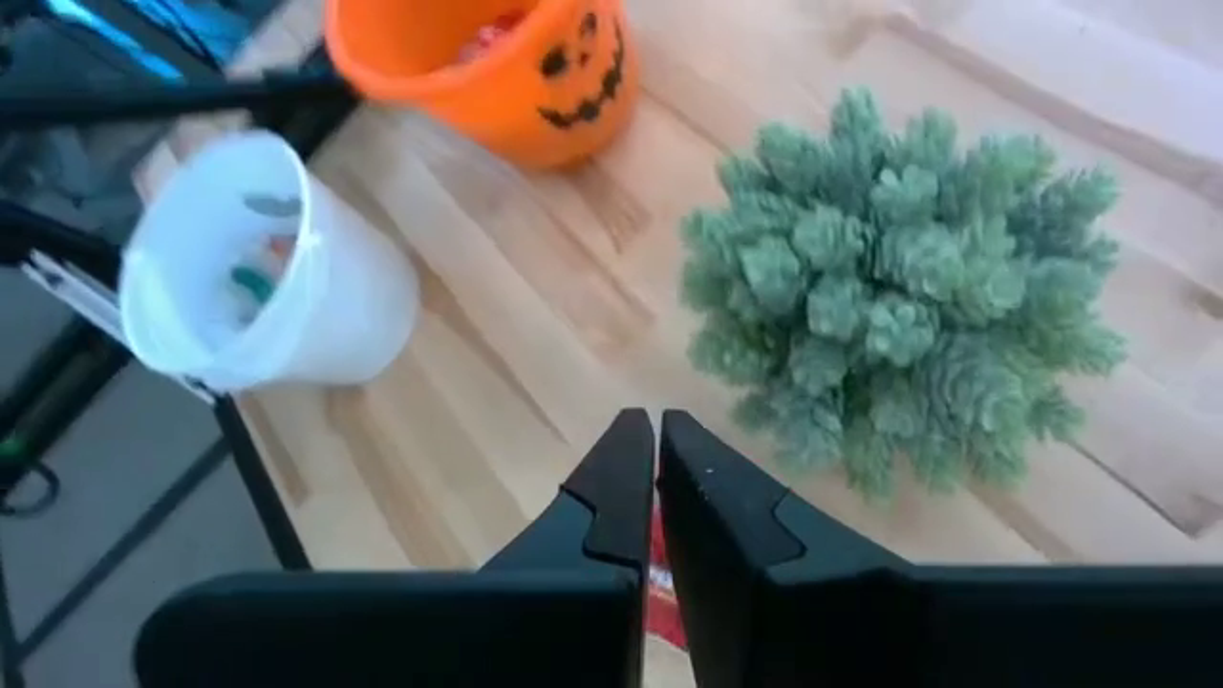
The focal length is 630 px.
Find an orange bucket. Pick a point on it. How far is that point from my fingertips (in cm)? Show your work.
Where the fingertips would meet: at (669, 447), depth ≈ 10.9 cm
Orange bucket: at (537, 98), depth ≈ 32.1 cm
Forward = object depth − fingertip depth = 32.1 − 10.9 = 21.2 cm
Right of the fingertips ≈ -4.7 cm
Down from the fingertips ≈ -14.3 cm
Straight-line distance = √(forward² + right² + down²) = √(21.2² + (-4.7)² + (-14.3)²) = 26.0 cm
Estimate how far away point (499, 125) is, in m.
0.332
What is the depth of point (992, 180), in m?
0.191
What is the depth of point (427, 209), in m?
0.452
